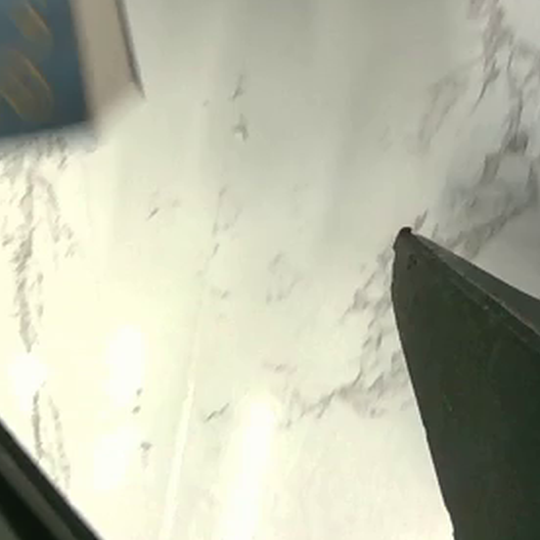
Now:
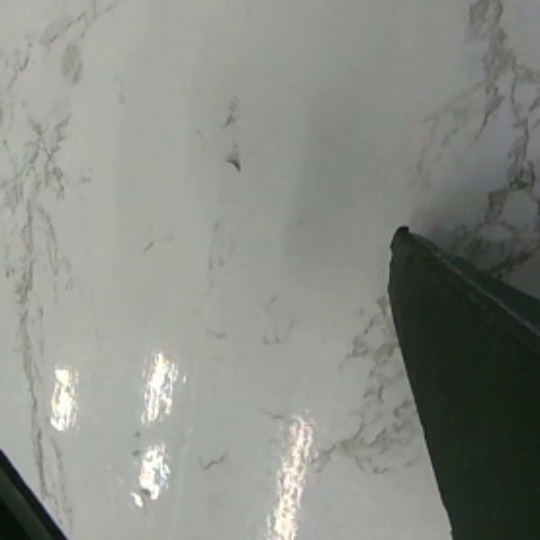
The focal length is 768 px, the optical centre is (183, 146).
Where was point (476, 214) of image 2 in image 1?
[473, 175]
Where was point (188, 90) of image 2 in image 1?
[197, 64]
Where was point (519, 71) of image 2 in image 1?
[515, 46]
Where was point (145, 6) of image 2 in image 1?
out of view
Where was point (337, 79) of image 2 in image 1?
[344, 53]
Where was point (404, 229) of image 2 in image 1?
on the gripper
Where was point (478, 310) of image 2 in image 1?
on the gripper
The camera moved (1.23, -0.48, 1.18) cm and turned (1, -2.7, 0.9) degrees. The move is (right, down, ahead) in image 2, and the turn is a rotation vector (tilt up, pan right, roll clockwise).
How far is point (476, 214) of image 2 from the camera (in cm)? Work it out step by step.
Same point in image 1: (473, 175)
Lens distortion: small
Without the rotation = (473, 175) rotated by (-1, 2.7, -0.9) degrees = (516, 184)
Disparity in x = 516 - 476 = 40 px
Pixels from centre = 516 - 183 = 333 px
Depth = (focal length * move right - pixels from centre * move ahead) / disparity = (768 * 1.23 - 333 * 1.18) / 40 = (944.64 - 392.94) / 40 = 551.7 / 40 = 13.8 cm
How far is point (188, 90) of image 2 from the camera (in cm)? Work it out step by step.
Same point in image 1: (197, 64)
Lens distortion: small
Without the rotation = (197, 64) rotated by (-1, 2.7, -0.9) degrees = (232, 77)
Disparity in x = 232 - 188 = 44 px
Pixels from centre = 232 - 183 = 49 px
Depth = (focal length * move right - pixels from centre * move ahead) / disparity = (768 * 1.23 - 49 * 1.18) / 44 = (944.64 - 57.82) / 44 = 886.82 / 44 = 20.2 cm
